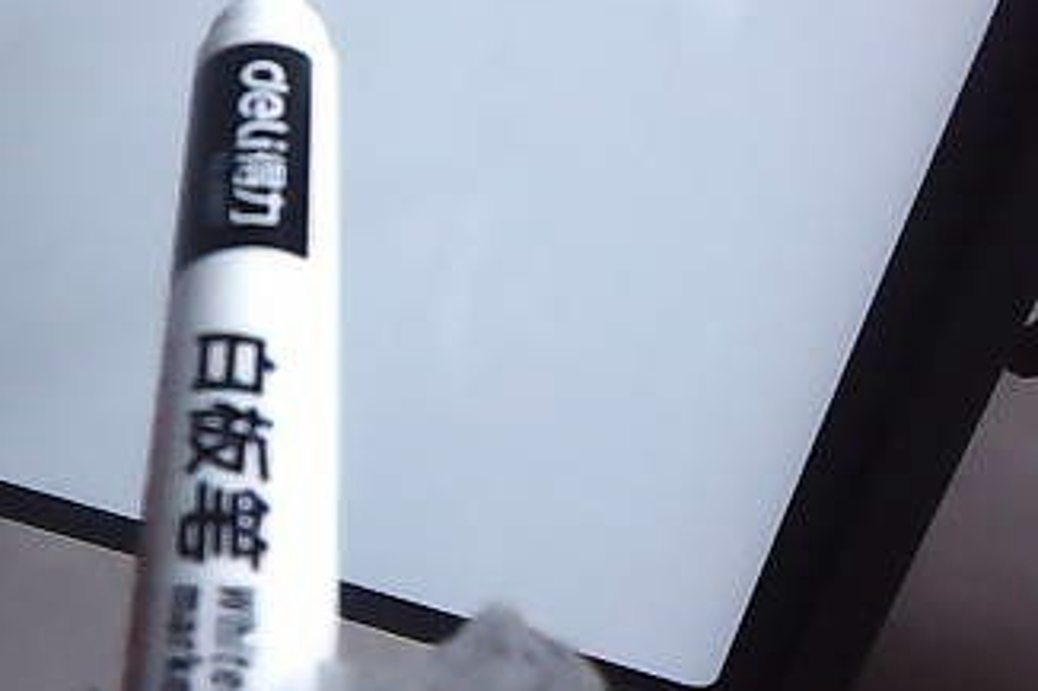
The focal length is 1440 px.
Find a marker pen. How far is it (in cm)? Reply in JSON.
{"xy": [234, 612], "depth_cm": 9.5}
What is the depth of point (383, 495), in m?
0.500
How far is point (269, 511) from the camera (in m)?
0.101
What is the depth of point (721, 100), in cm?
41.4
